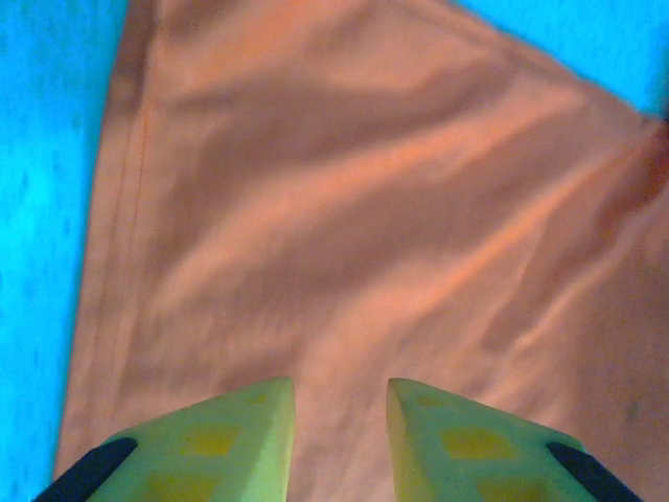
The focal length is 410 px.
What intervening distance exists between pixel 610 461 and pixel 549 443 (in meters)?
0.370

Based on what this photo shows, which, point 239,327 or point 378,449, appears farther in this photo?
point 378,449

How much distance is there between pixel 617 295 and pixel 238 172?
302 mm

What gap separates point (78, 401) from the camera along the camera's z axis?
0.159m

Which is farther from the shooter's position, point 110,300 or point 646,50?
point 646,50

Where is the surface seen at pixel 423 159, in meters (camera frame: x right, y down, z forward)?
(0.048, -0.049, 0.217)

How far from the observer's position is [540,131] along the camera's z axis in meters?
0.254

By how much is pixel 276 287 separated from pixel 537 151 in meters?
0.186

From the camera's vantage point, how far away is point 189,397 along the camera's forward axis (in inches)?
7.03

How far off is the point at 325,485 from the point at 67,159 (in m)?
0.196

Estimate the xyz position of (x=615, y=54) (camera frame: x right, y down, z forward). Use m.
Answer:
(0.193, -0.134, 0.276)

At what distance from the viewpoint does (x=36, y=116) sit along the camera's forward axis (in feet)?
0.468

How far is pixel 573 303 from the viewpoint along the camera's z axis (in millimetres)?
289

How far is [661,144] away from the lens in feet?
1.024

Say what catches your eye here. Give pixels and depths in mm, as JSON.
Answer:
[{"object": "wrinkled cloth", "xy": [367, 209], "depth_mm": 206}]

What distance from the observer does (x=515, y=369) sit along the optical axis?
27.1 cm

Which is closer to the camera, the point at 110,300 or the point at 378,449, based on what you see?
the point at 110,300

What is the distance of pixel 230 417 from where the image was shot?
0.071 metres
